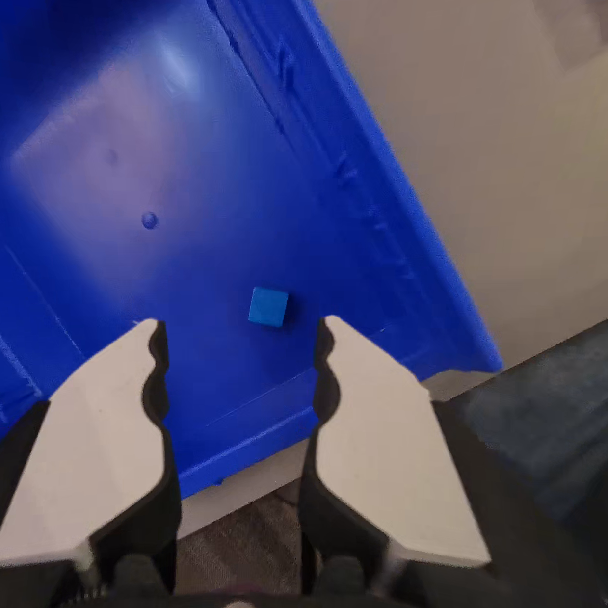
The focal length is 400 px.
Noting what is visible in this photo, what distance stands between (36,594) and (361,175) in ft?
0.503

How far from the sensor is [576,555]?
6.4cm

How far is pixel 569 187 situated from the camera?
244 millimetres

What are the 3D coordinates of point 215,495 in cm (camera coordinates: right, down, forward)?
(-6.4, 13.7, 25.9)

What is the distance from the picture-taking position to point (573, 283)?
9.81 inches

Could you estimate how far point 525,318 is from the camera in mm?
251

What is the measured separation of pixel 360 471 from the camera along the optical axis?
7.3 cm

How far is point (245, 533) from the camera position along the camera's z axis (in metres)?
1.034

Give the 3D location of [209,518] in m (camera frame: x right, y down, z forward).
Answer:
(-0.070, 0.156, 0.260)

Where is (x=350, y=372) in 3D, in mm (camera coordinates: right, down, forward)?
(10, 18, 101)

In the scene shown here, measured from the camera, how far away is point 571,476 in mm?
277

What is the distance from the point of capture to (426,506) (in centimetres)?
6.8

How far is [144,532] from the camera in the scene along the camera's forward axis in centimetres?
6.1
